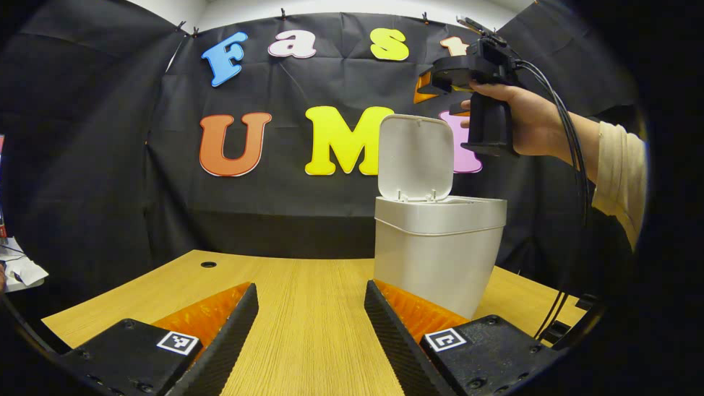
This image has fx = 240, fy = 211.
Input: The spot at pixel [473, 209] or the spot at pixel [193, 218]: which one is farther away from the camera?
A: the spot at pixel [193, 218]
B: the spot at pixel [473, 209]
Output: A
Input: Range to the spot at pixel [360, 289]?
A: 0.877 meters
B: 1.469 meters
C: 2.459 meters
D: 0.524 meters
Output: D
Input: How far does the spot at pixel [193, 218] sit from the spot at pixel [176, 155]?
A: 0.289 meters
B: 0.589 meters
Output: A
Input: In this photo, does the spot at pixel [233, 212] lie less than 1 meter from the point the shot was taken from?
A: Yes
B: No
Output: A
